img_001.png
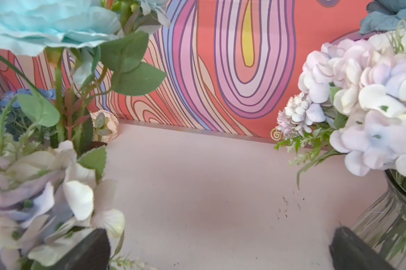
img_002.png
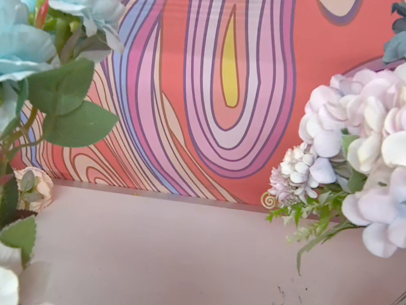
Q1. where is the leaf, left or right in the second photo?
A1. Left

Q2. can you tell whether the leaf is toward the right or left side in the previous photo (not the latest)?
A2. Left

